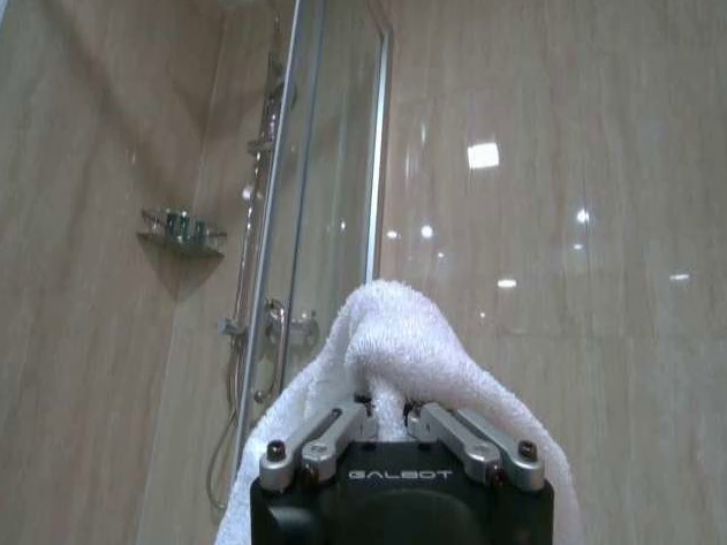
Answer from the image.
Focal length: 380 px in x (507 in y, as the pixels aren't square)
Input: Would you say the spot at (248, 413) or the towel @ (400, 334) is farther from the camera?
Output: the spot at (248, 413)
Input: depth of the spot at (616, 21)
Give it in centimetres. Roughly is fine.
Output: roughly 105 centimetres
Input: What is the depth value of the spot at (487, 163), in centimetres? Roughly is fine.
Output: roughly 112 centimetres
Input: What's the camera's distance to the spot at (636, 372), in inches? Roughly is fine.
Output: roughly 34 inches
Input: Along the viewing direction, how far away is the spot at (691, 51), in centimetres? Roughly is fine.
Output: roughly 95 centimetres
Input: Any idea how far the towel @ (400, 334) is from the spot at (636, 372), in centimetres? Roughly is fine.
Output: roughly 93 centimetres
